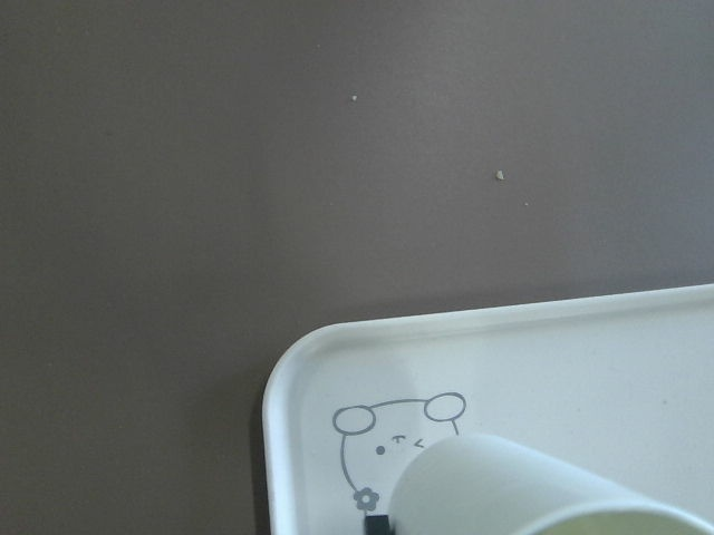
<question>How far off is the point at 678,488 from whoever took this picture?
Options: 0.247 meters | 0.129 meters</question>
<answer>0.247 meters</answer>
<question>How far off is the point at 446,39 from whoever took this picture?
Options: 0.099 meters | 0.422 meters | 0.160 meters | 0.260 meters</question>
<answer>0.260 meters</answer>
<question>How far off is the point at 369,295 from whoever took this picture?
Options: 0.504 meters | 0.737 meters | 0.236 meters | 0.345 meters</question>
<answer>0.236 meters</answer>
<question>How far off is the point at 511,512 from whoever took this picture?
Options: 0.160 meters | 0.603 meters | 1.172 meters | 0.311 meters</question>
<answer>0.160 meters</answer>
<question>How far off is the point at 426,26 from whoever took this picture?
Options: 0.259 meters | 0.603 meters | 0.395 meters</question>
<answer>0.259 meters</answer>
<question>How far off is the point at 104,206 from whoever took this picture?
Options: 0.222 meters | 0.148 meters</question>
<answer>0.222 meters</answer>
